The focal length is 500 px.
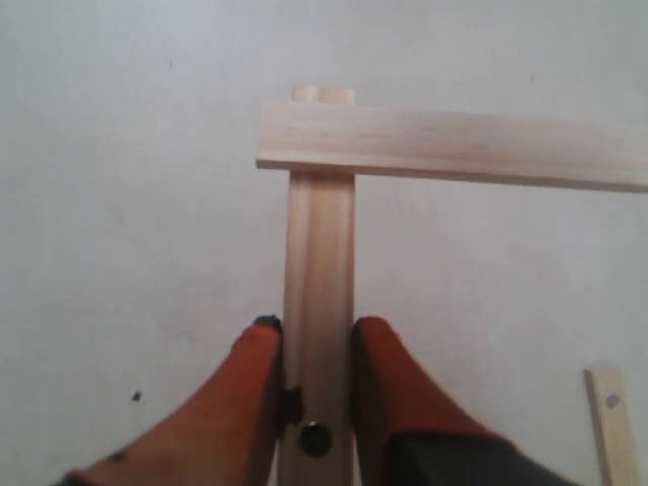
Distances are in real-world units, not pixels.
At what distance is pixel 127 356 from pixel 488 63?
0.238 meters

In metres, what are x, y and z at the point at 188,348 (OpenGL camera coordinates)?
(-0.060, -0.056, -0.224)

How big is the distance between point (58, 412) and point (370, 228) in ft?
0.522

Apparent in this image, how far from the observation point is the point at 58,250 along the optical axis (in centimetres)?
21.4

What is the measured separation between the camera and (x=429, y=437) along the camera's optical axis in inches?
2.78

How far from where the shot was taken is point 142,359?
0.218 m

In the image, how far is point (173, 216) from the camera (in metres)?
0.227

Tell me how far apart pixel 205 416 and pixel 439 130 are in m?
0.071

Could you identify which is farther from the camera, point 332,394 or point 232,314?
point 232,314

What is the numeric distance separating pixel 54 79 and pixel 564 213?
0.266m

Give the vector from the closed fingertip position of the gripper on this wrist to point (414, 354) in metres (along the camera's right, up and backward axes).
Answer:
(0.046, -0.034, -0.130)

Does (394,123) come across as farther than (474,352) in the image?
No

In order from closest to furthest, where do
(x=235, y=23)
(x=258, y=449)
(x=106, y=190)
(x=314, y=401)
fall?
(x=258, y=449), (x=314, y=401), (x=106, y=190), (x=235, y=23)

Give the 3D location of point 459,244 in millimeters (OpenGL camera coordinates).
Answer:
(72, -11, -262)

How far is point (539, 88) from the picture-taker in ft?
0.940

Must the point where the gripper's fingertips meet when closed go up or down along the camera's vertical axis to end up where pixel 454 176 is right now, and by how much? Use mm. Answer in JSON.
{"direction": "up", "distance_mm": 42}

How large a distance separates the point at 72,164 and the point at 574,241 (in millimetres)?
259

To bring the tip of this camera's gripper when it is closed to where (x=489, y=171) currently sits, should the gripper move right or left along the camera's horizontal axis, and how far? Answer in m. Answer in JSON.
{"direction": "right", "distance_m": 0.035}

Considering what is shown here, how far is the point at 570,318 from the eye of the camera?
274 millimetres

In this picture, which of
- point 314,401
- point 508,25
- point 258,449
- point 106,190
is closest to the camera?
point 258,449

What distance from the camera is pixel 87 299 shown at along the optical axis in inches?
8.47

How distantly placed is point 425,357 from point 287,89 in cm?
15.1

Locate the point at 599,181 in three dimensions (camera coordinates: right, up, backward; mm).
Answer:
(58, 9, -106)

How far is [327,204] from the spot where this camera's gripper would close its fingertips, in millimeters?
37

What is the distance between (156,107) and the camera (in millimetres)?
230

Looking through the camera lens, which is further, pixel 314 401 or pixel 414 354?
pixel 414 354

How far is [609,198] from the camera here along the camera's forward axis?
0.290 metres
